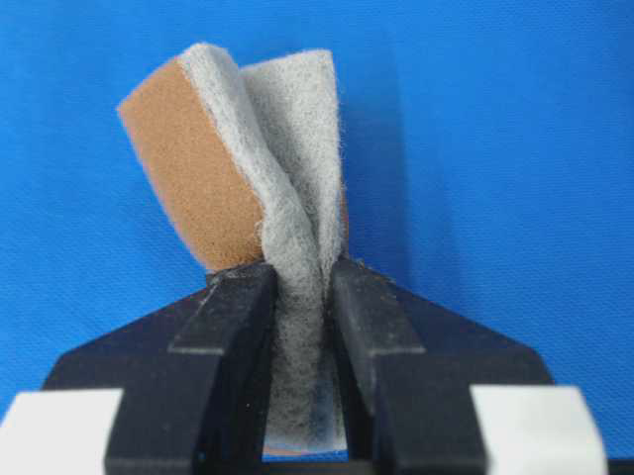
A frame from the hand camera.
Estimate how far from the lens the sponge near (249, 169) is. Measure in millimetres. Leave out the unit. 153
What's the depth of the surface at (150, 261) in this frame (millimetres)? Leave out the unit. 174
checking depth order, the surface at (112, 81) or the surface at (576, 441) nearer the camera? surface at (576, 441)
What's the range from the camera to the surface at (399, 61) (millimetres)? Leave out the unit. 188
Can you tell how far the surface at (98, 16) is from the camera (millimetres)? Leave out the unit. 188
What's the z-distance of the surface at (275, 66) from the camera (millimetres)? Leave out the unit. 164
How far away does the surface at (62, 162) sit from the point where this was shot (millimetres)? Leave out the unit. 179
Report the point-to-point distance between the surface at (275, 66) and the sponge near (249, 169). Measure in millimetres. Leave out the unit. 30
